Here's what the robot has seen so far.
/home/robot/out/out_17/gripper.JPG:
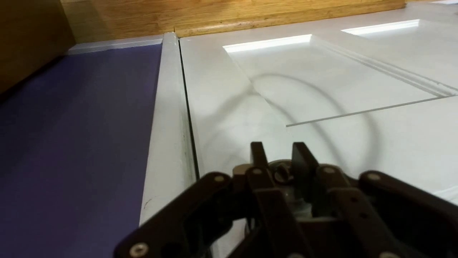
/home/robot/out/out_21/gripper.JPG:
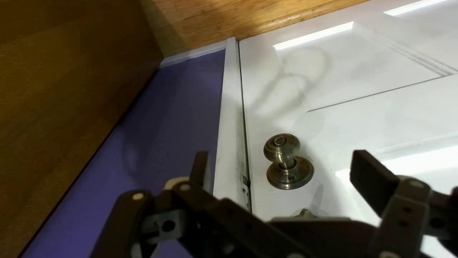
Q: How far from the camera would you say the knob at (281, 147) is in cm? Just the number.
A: 35.1
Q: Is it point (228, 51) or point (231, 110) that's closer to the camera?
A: point (231, 110)
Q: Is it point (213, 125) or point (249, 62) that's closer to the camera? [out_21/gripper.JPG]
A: point (213, 125)
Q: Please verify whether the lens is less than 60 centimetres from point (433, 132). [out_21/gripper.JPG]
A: yes
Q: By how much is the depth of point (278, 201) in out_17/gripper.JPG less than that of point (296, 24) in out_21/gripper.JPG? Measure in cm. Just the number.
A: 99.3
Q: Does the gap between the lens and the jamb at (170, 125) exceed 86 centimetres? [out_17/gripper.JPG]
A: no
